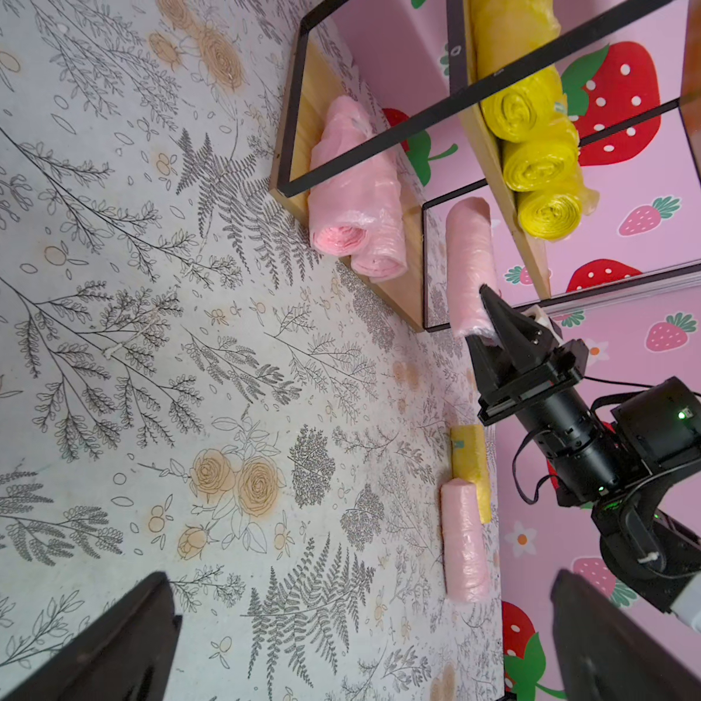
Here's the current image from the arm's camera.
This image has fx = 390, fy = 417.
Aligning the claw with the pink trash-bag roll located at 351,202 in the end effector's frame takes 1.6 cm to the left and 5.1 cm up.
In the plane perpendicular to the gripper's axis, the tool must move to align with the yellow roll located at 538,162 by 12.7 cm to the right and 8.2 cm up.
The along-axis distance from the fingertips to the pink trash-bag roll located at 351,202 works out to 29.6 cm.
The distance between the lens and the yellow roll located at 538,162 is 29.7 cm.
